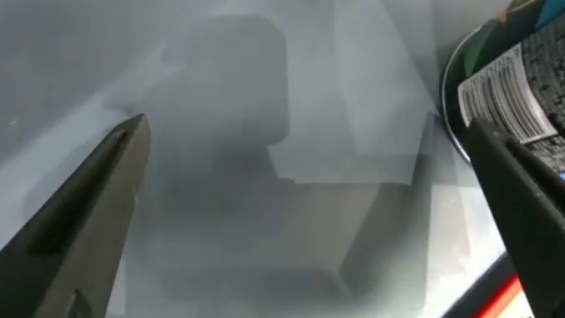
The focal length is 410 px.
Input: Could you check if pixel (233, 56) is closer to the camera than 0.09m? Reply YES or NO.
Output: NO
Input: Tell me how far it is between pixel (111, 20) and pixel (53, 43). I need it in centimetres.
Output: 2.3cm
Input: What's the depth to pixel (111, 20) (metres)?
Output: 0.155m
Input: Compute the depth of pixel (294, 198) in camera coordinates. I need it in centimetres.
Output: 14.3cm
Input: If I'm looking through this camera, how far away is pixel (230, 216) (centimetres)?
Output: 14.1cm
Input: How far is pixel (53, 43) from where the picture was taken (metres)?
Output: 0.153m
